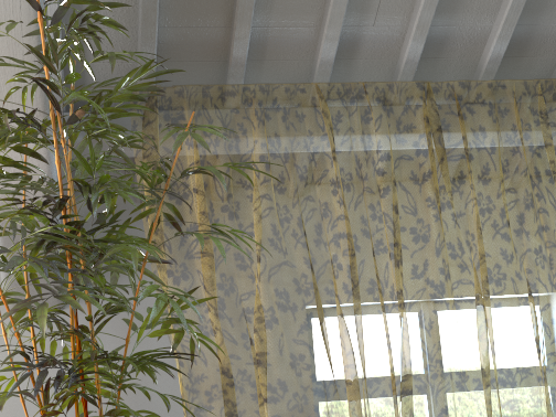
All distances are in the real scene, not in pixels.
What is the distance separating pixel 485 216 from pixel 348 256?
57.9 inches

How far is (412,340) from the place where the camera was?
399 inches

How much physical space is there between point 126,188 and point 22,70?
77 cm

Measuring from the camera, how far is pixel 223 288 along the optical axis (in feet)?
35.0

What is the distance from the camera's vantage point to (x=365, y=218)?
10.6 m

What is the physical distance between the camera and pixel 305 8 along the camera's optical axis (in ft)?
14.9

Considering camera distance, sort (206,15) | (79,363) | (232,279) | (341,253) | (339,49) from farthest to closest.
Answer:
(232,279) > (341,253) > (339,49) > (206,15) > (79,363)

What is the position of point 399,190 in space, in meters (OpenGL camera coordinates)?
(1.26, 0.19, -10.23)

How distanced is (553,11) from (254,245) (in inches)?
247

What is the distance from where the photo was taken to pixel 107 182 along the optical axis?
299 centimetres

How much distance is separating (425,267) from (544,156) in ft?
5.92

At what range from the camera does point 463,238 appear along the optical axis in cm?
1035

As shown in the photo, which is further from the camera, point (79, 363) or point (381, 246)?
point (381, 246)

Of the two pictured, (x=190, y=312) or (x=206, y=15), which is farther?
(x=190, y=312)

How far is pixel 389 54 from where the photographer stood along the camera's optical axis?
484cm

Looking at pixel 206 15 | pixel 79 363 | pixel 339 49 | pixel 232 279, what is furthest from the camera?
pixel 232 279

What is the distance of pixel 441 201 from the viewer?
10466mm

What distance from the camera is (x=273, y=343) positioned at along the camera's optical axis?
10183 millimetres

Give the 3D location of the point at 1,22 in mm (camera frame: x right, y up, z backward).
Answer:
(-965, 648, -3409)

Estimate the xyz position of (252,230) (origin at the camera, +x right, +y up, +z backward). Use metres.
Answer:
(-0.29, -0.24, -10.78)

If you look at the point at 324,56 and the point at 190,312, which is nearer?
the point at 324,56

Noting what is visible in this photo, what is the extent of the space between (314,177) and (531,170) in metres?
2.40

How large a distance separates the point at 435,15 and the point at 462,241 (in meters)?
5.02
